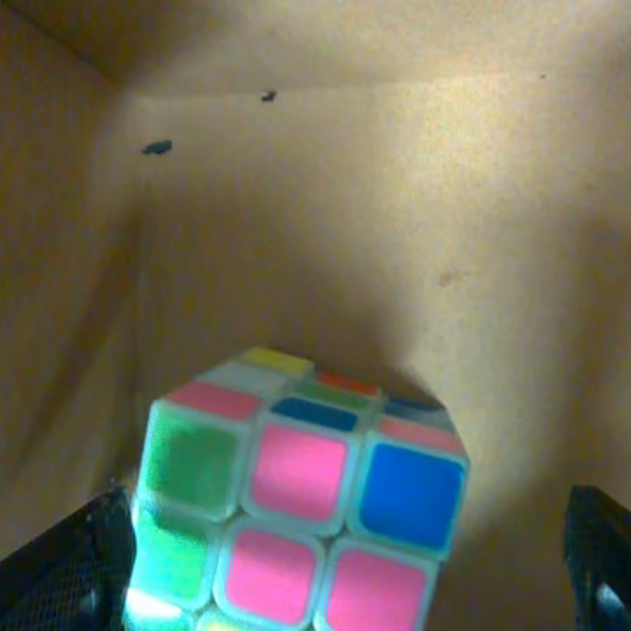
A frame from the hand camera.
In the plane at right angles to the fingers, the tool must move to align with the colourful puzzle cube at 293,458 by 0.7 cm to the left and 0.8 cm up.
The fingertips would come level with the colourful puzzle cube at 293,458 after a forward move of 0.7 cm.
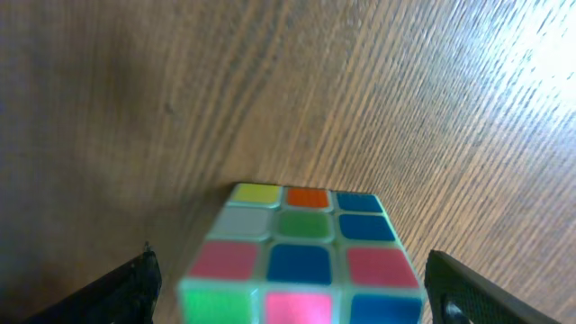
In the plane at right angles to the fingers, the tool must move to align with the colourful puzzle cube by 0.4 cm to the right and 1.8 cm up.
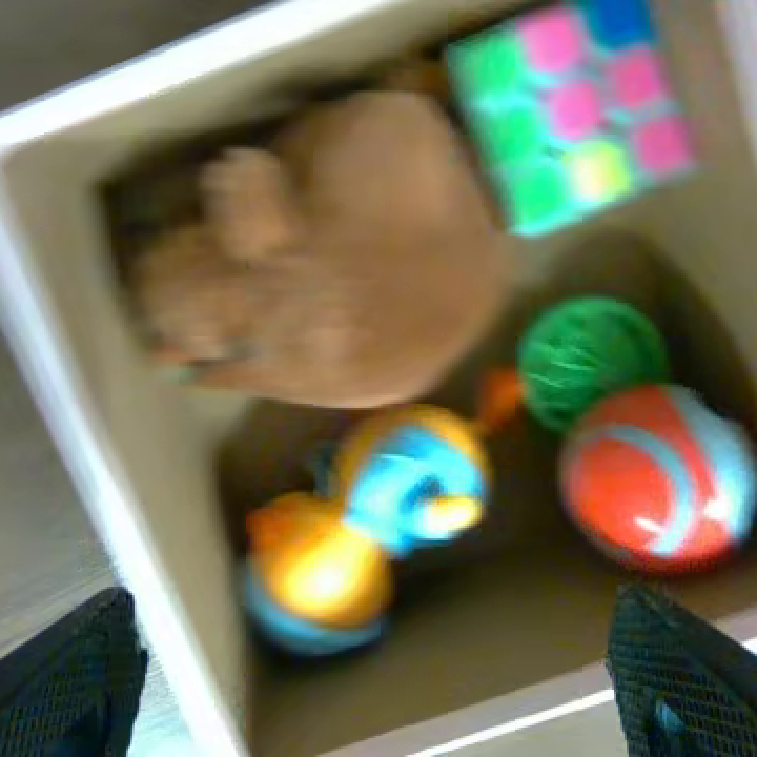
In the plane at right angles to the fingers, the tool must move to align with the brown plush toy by 1.5 cm to the left and 1.4 cm up.
